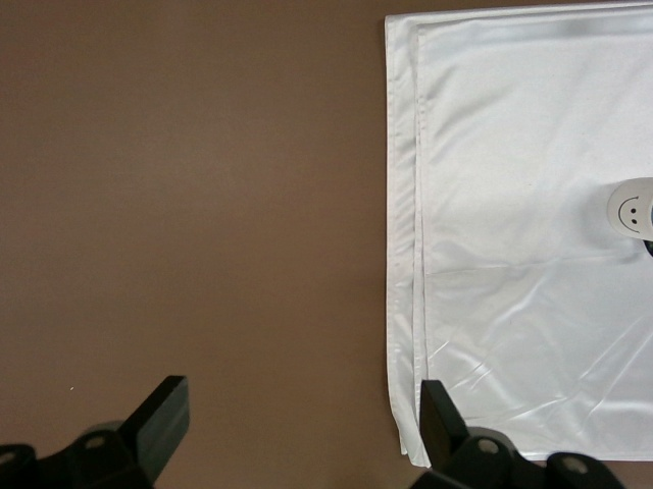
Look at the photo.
Ranking point (551, 465) and the cloth at (509, 153) by depth, the farther comes out as the cloth at (509, 153).
The z-distance from the camera to point (592, 168) is 57.7 cm.
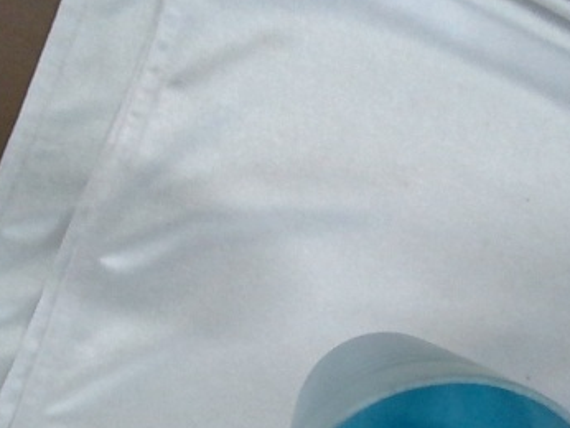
The z-distance from the camera to point (529, 188) is 30.9 cm.
